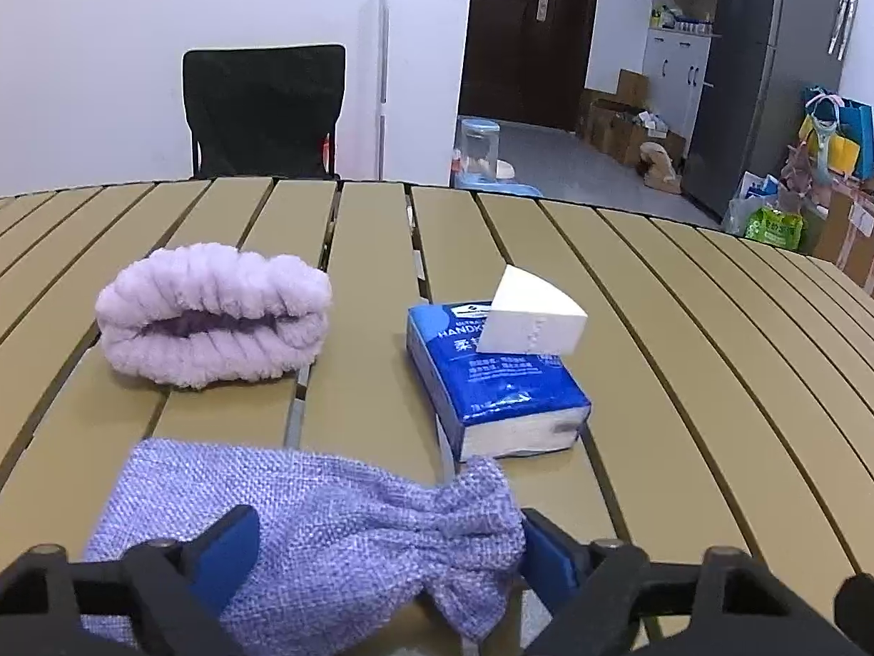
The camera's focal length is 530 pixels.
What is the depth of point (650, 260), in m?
0.38
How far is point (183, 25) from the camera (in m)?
1.24
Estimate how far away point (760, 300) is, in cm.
35.2
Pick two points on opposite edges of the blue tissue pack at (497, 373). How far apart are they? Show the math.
Actual size ≈ 4.8 cm
Endpoints: (432, 402), (540, 355)
Apparent size = sqrt((540 - 432)^2 + (402 - 355)^2) = 118 px
